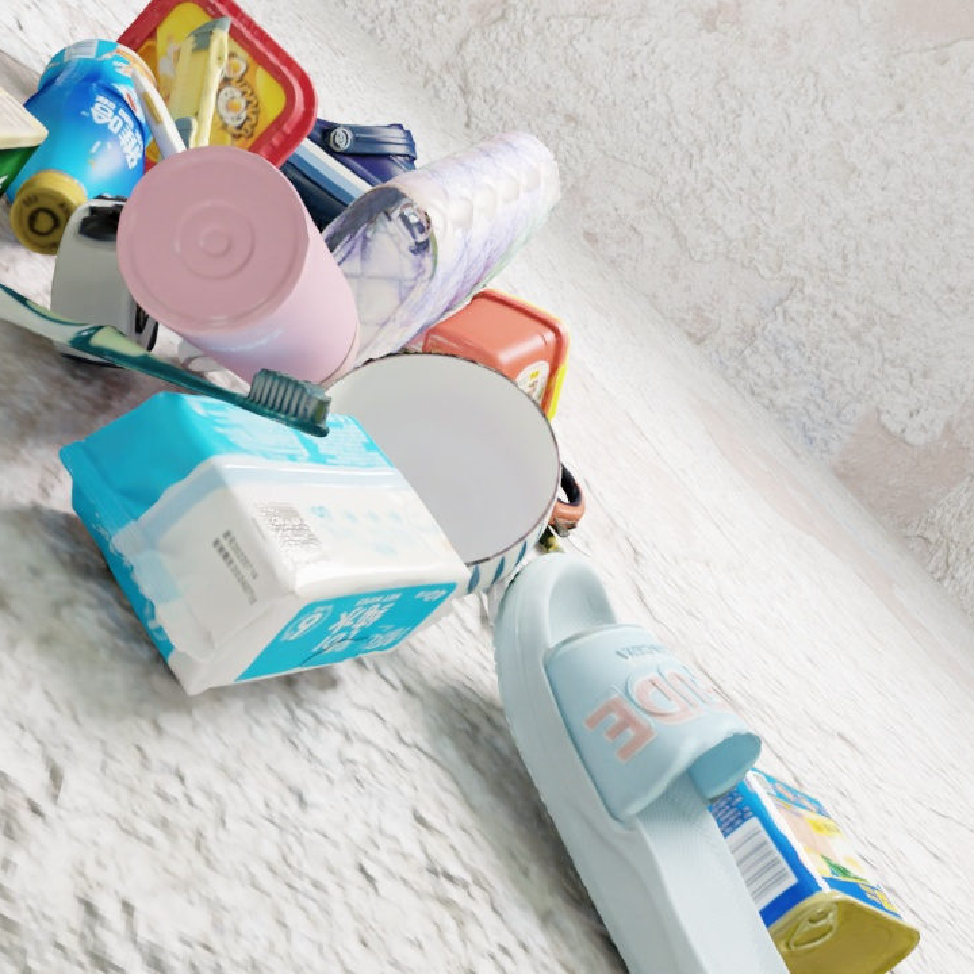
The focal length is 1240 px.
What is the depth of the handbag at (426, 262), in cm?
74.8
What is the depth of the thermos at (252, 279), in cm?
50.7
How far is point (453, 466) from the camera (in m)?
0.526
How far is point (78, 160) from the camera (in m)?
0.562
